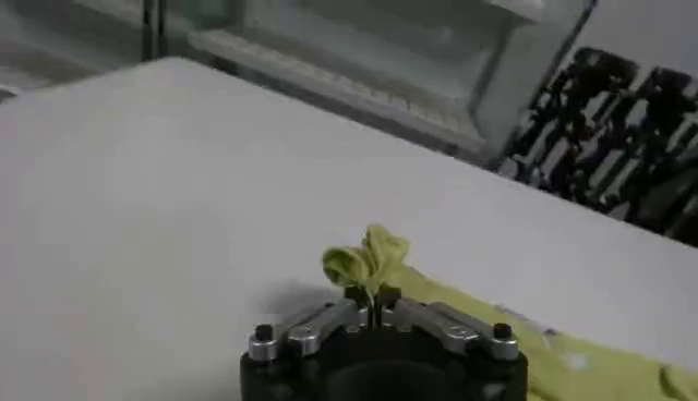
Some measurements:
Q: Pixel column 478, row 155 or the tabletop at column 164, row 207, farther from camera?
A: Pixel column 478, row 155
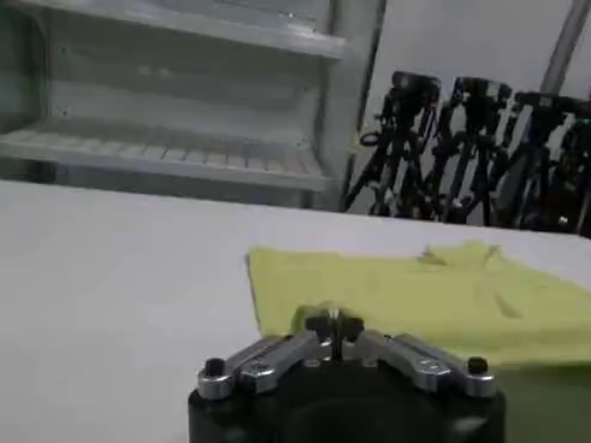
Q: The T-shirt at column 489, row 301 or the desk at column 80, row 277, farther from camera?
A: The T-shirt
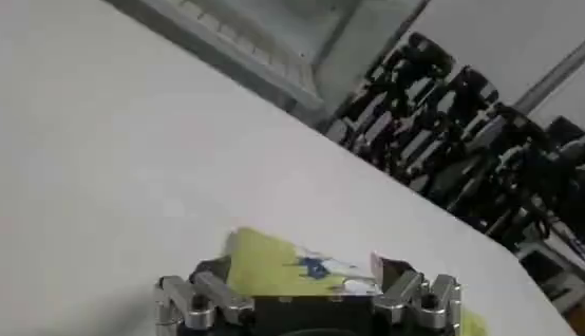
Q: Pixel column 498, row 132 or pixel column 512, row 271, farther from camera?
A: Pixel column 498, row 132
